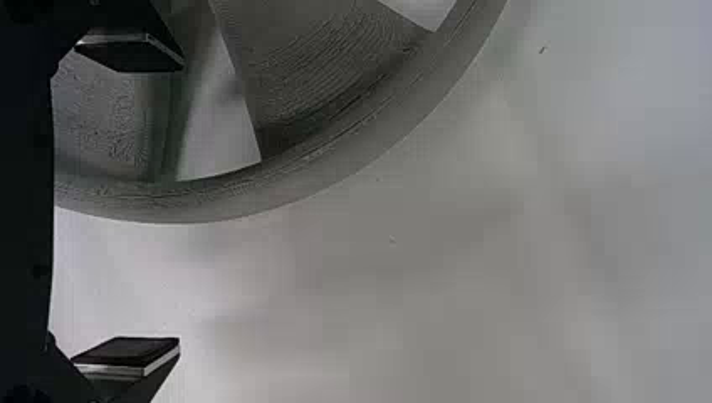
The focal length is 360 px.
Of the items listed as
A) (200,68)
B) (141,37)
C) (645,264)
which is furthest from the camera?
(200,68)

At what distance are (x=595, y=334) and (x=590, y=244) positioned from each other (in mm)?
39

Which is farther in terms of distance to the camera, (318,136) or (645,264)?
(645,264)

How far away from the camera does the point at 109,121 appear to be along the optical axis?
0.519 feet

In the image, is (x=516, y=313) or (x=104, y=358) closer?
(x=104, y=358)

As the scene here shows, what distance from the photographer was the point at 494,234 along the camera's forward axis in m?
0.16

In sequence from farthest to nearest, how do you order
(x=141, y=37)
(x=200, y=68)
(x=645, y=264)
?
(x=200, y=68) → (x=645, y=264) → (x=141, y=37)

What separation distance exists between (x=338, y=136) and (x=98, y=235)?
0.14 meters

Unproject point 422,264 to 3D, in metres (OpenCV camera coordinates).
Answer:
(0.029, 0.027, 0.163)

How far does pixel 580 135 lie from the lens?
0.16 metres

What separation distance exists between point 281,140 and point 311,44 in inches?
1.63

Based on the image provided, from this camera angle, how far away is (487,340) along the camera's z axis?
0.16 m

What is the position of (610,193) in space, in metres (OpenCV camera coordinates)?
(0.110, -0.005, 0.157)

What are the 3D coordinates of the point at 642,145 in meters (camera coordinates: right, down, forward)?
(0.124, -0.026, 0.156)

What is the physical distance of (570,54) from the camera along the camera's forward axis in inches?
6.34

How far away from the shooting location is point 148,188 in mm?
130

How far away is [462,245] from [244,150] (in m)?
0.11

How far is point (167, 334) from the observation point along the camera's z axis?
0.571ft

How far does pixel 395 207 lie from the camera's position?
0.543ft

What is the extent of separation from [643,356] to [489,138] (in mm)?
114

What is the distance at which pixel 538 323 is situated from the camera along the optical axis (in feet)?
0.52

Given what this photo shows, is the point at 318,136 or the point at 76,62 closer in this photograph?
the point at 318,136

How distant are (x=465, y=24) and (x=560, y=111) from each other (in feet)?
0.23
